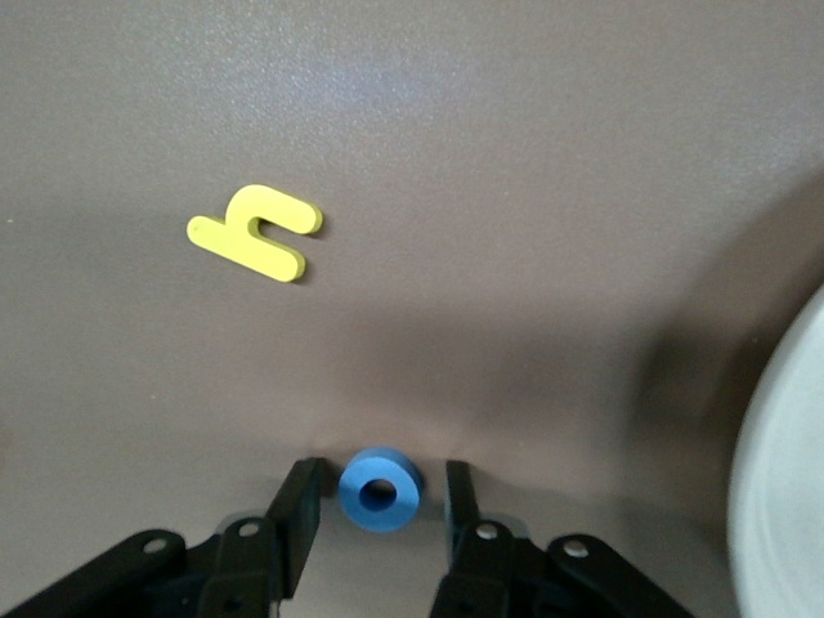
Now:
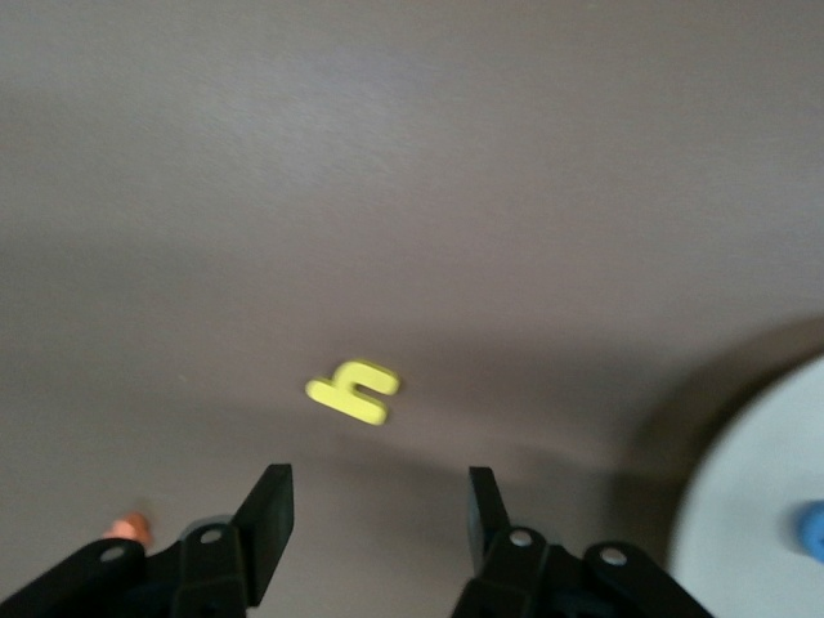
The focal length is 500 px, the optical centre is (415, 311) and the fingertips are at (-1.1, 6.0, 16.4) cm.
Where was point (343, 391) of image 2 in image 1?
[240, 231]
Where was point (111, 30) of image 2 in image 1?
out of view
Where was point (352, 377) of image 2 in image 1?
[252, 210]
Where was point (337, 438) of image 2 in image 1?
[232, 300]
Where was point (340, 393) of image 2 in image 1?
[235, 234]
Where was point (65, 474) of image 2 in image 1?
out of view
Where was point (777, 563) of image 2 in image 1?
out of view
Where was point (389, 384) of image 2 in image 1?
[307, 220]
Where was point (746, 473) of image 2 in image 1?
out of view
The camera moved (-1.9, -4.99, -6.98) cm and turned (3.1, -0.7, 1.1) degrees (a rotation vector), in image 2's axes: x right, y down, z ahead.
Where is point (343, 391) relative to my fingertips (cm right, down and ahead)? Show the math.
Same point in image 1: (240, 231)
Lens distortion: small
Corrected for the turn = (240, 231) rotated by (-3.1, 0.7, -1.1) degrees = (247, 262)
Shift in y = 262 - 391 = -129 px
Pixels from centre = 262 - 311 = -49 px
Depth = (focal length · move down - pixels from centre · move ahead) / shift = (500 · (-4.99) - (-49) · (-6.98)) / (-129) = (-2495 - 342.02) / (-129) = -2837.02 / (-129) = 22.0 cm
Right of the camera = (x - centre x) · depth / focal length = (343 - 415) · 22.0 / 500 = -3.2 cm
Down from the camera = (y - centre y) · depth / focal length = (391 - 311) · 22.0 / 500 = 3.5 cm
From the fingertips = (right, down, depth) - fingertips = (-3.2, 3.5, 22.0) - (-1.1, 6.0, 16.4) = (-2.1, -2.5, 5.6) cm
Between the fingers? no
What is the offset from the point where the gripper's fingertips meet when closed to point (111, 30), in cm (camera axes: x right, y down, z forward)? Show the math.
Same point in image 1: out of view, so can't triangulate
Estimated depth ≈ 20.8 cm
Right of the camera ≈ -12.8 cm
Down from the camera ≈ -11.8 cm
From the fingertips = (right, down, depth) - fingertips = (-12.8, -11.8, 20.8) - (-1.1, 6.0, 16.4) = (-11.7, -17.8, 4.4) cm
Between the fingers? no
